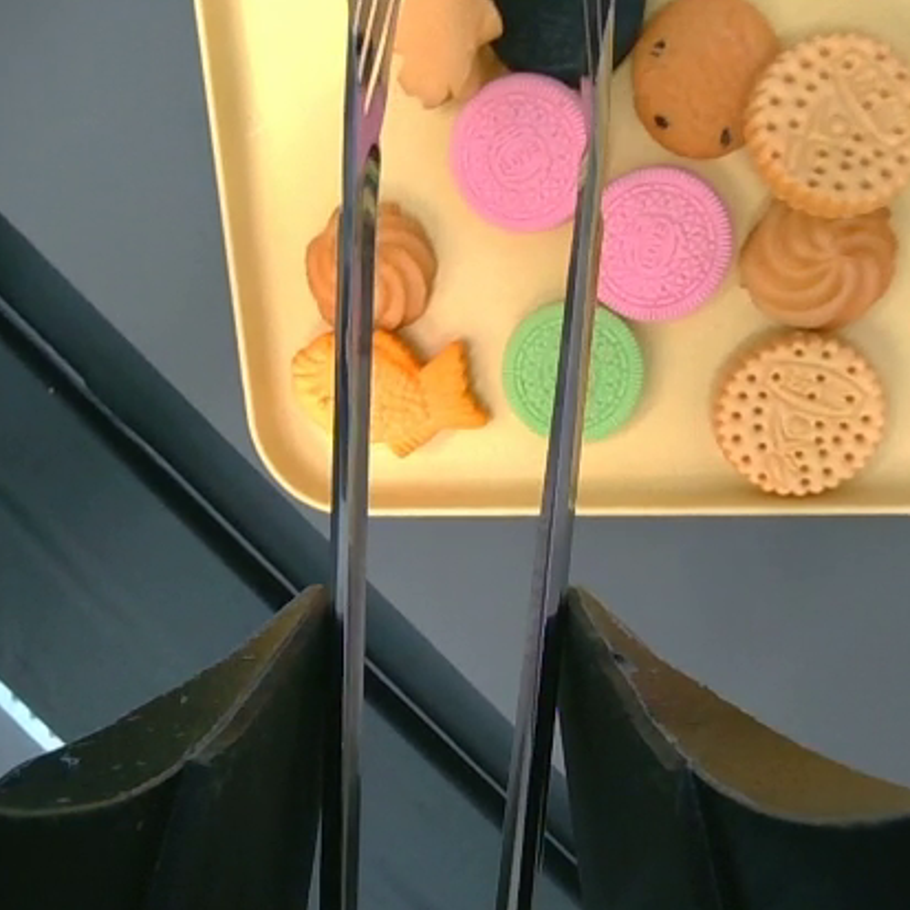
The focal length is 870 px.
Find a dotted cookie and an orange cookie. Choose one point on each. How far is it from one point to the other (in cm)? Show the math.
Dotted cookie: at (798, 413), depth ≈ 25.2 cm
Orange cookie: at (836, 115), depth ≈ 22.6 cm
Gap across the image ≈ 7.6 cm
Depth gap = 25.2 − 22.6 = 2.6 cm
Total distance = √(gap across the image² + depth gap²) = √(7.6² + 2.6²) = 8.0 cm
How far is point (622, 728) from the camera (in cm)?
8.9
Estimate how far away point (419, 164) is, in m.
0.269
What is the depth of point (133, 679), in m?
0.341
